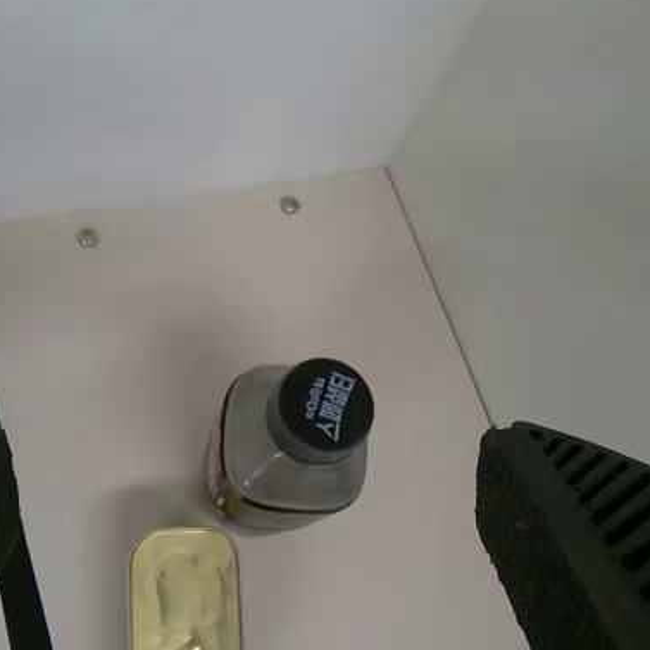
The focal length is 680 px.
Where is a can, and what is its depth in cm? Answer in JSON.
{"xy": [185, 590], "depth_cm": 33.7}
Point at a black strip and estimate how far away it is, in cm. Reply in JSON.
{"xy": [28, 633], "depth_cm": 35.7}
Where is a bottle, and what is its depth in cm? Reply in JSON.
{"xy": [288, 437], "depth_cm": 25.5}
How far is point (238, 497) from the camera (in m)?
0.29
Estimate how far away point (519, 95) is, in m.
0.37
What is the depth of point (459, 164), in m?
0.43
